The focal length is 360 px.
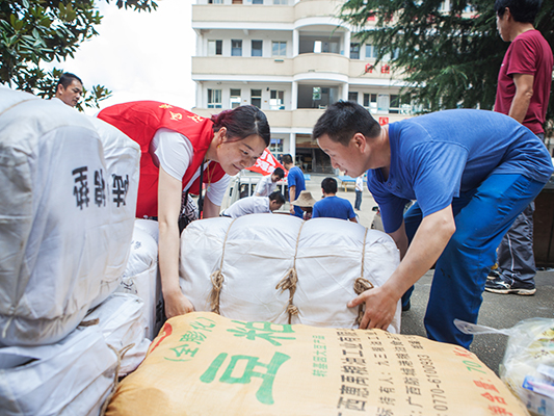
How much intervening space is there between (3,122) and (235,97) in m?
19.9

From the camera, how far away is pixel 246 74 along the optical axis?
18.6 meters

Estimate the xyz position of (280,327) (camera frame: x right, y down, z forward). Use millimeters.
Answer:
(11, 426, 1291)

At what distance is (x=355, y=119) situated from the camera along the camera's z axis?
1.56 metres

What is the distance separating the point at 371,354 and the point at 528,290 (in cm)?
201

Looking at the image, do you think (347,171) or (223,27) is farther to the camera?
(223,27)

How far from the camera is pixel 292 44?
1927cm

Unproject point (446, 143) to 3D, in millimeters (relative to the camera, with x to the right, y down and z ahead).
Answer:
(677, -260, 1445)

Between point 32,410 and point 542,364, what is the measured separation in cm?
128

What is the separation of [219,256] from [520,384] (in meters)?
1.09

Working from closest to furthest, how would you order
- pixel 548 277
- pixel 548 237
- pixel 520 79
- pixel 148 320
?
pixel 148 320, pixel 520 79, pixel 548 277, pixel 548 237

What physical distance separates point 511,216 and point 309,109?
17528 millimetres

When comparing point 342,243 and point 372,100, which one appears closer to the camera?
point 342,243

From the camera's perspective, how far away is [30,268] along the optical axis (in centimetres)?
76

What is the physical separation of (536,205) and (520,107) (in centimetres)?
260

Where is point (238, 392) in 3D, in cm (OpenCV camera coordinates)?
(-10, 48, 93)

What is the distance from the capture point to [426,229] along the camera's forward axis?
1.29 metres

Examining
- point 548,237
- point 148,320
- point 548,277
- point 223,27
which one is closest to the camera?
point 148,320

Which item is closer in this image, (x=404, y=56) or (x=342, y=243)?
(x=342, y=243)

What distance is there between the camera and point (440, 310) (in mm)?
1518

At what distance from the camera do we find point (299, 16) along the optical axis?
18332 millimetres

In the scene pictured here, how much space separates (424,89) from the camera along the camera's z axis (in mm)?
5530

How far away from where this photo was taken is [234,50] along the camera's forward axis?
64.5ft
